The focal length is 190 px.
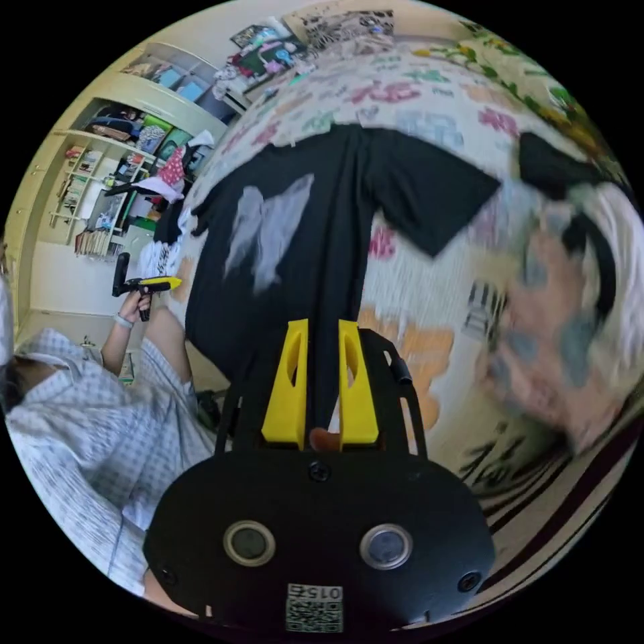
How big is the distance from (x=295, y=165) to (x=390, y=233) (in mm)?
277

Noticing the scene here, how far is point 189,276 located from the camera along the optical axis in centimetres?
49.6

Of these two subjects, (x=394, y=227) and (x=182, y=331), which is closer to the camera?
(x=394, y=227)

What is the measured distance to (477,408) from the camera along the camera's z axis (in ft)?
0.548

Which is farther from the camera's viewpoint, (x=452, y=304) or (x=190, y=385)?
(x=190, y=385)

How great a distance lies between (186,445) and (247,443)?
0.428 metres

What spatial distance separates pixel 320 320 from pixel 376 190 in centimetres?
21.0

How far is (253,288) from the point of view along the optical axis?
334 millimetres

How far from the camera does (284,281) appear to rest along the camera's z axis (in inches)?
11.82

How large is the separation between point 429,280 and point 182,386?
0.632 meters

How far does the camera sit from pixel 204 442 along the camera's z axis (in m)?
0.325

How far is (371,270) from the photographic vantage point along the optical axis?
235mm

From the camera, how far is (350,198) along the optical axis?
0.818 ft

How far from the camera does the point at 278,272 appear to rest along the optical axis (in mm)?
307

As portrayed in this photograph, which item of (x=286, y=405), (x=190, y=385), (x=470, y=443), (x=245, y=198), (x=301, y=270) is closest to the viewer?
(x=286, y=405)

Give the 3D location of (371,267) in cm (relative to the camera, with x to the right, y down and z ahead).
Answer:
(6.5, -7.8, 23.5)

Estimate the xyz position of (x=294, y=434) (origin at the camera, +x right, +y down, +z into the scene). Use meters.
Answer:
(-0.010, 0.037, 0.059)

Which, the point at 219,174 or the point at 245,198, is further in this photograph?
the point at 219,174

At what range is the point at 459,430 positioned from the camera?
174 mm

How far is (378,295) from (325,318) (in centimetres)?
7.8

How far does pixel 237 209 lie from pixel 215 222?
0.090 metres

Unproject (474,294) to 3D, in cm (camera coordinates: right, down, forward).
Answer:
(17.8, -3.8, 17.6)

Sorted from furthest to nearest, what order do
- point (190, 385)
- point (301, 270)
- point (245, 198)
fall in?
1. point (190, 385)
2. point (245, 198)
3. point (301, 270)
